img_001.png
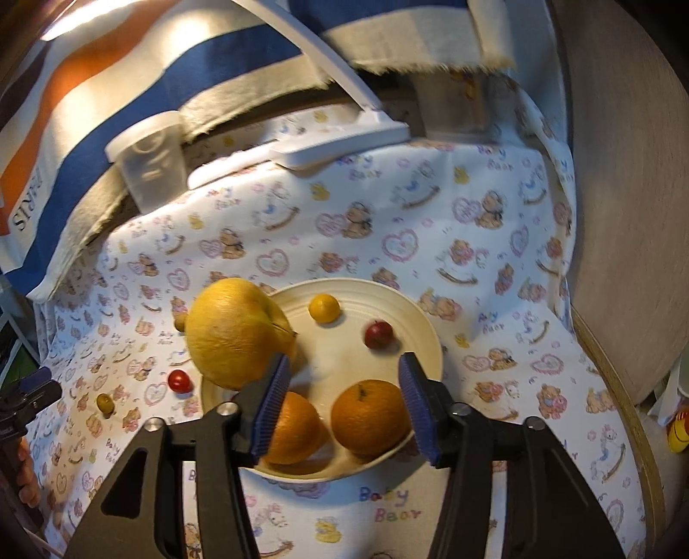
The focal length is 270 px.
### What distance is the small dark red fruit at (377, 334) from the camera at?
From where the picture was taken, the small dark red fruit at (377, 334) is about 8.2 in away.

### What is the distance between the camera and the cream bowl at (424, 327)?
Looking through the camera, the cream bowl at (424, 327) is about 8.0 in away.

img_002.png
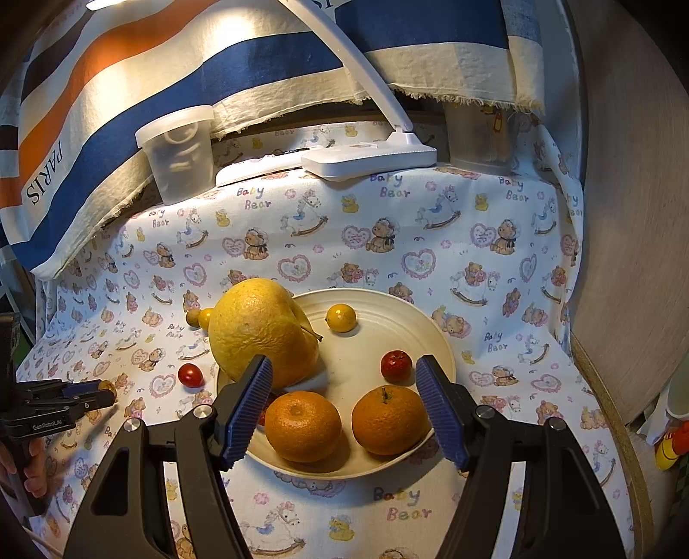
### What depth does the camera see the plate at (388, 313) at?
Measured from the camera, the plate at (388, 313) is 10.2 in away.

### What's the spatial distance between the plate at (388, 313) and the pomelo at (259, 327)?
The straight-line distance between the plate at (388, 313) and the pomelo at (259, 327) is 5.4 in.

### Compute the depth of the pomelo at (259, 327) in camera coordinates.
The image puts the pomelo at (259, 327) at a depth of 6.4 in.

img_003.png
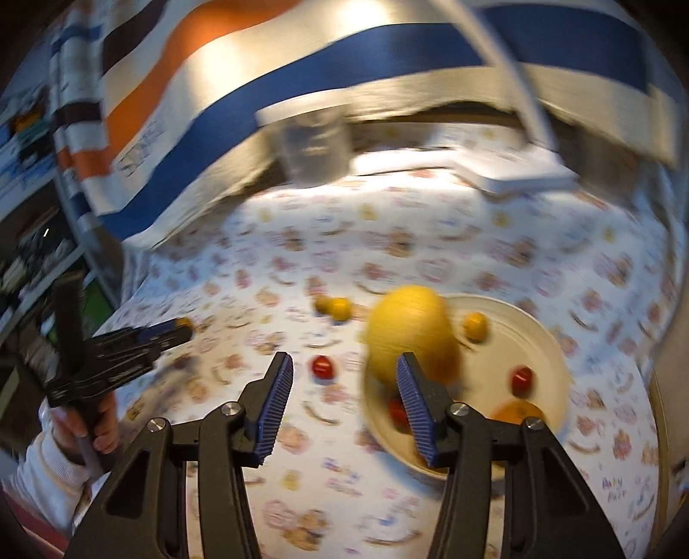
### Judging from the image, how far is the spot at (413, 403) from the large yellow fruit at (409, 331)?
The large yellow fruit at (409, 331) lies at a distance from the spot at (413, 403) of about 3.4 in.

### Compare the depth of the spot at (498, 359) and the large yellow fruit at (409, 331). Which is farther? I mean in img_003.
Looking at the spot at (498, 359) and the large yellow fruit at (409, 331), the one further back is the spot at (498, 359).

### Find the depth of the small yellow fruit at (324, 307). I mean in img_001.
The z-distance from the camera to the small yellow fruit at (324, 307) is 9.5 in.

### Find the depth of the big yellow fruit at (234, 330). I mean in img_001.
The big yellow fruit at (234, 330) lies at roughly 6.1 in from the camera.

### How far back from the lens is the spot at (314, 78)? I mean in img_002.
Seen from the camera, the spot at (314, 78) lies at a depth of 9.9 in.

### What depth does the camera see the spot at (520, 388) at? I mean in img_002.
The estimated depth of the spot at (520, 388) from the camera is 7.8 in.

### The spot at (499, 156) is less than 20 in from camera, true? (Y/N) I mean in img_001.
Y

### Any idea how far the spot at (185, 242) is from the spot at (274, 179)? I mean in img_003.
Straight-line distance, the spot at (185, 242) to the spot at (274, 179): 8.5 in.

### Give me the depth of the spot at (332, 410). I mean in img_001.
The camera is separated from the spot at (332, 410) by 5.8 in.

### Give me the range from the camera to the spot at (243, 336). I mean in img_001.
In camera coordinates, the spot at (243, 336) has a depth of 6.1 in.

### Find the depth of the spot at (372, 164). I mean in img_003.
The image puts the spot at (372, 164) at a depth of 10.8 in.

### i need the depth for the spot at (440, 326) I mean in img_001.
The spot at (440, 326) is at a depth of 10.1 in.

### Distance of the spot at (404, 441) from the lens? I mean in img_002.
The spot at (404, 441) sits 5.2 in from the camera.

